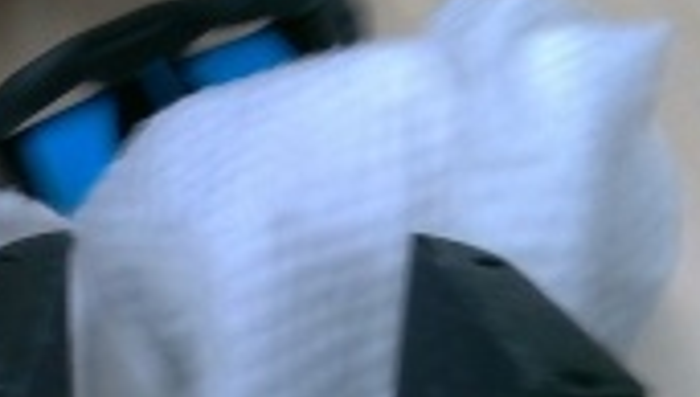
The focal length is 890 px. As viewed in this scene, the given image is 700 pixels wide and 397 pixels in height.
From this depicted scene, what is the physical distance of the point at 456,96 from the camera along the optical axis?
11.9 centimetres

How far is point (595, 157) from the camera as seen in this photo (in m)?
0.118

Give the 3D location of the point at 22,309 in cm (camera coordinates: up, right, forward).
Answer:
(-1.0, -3.0, 7.8)

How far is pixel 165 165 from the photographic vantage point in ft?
0.357

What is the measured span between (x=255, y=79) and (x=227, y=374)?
5.3 cm

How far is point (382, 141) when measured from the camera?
0.110 metres

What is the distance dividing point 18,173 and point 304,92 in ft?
0.211

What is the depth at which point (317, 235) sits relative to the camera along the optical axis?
10.1 centimetres

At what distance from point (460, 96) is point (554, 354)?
5.0 cm

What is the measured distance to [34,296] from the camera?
81 mm

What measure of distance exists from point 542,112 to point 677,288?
7.6cm

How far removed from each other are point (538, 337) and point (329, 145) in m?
0.039

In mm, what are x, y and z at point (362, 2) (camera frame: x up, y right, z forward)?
(47, 2, 221)

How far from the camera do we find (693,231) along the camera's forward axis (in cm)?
18.8

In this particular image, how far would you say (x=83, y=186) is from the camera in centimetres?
15.1

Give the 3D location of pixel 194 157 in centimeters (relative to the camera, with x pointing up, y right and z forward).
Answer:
(0.5, -1.9, 10.8)

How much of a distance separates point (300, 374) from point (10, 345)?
3.5 centimetres

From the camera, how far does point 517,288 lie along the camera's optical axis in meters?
0.088
